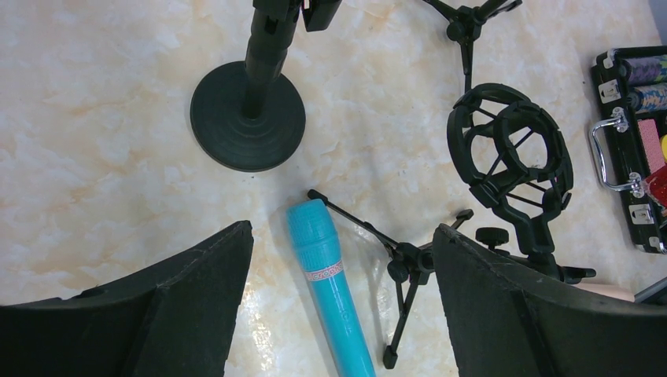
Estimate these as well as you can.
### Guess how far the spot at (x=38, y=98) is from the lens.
In this image, the depth of the spot at (x=38, y=98) is roughly 28.4 cm.

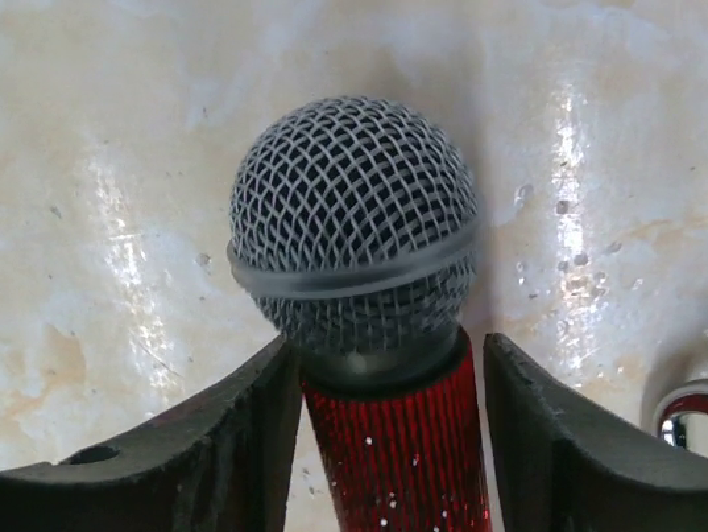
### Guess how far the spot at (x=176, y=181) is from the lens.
In this image, the depth of the spot at (x=176, y=181) is roughly 16.2 cm.

